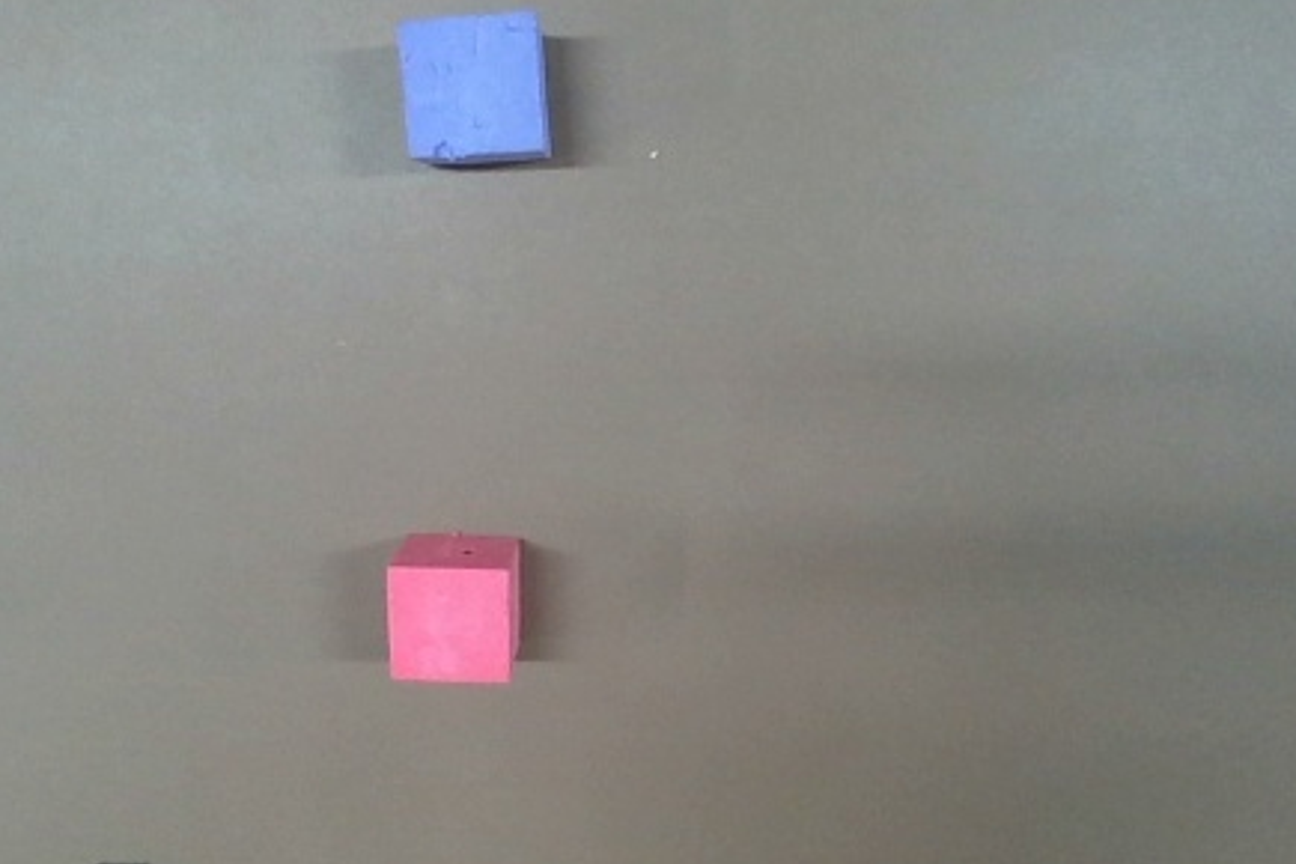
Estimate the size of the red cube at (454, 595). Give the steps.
True size ≈ 7.6 cm
Opposite edges: (454, 534), (454, 683)
Size in pixels = 683 − 534 = 149 px
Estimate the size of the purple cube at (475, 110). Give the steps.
True size ≈ 6.2 cm
Opposite edges: (469, 17), (479, 163)
Size in pixels = √((479 − 469)² + (163 − 17)²) = 146 px
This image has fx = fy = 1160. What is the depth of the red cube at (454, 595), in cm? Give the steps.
Distance = focal length × true size / size in pixels = 1160 × 7.6 / 149 = 59.2 cm
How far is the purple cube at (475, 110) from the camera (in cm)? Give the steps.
Distance = focal length × true size / size in pixels = 1160 × 6.2 / 146 = 49.3 cm
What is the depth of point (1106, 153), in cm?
55.6
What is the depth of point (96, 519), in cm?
62.0
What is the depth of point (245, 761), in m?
0.651
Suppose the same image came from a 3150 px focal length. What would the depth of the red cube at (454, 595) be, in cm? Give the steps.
Distance = focal length × true size / size in pixels = 3150 × 7.6 / 149 = 160.7 cm
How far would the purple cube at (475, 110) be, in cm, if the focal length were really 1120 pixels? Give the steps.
Distance = focal length × true size / size in pixels = 1120 × 6.2 / 146 = 47.6 cm
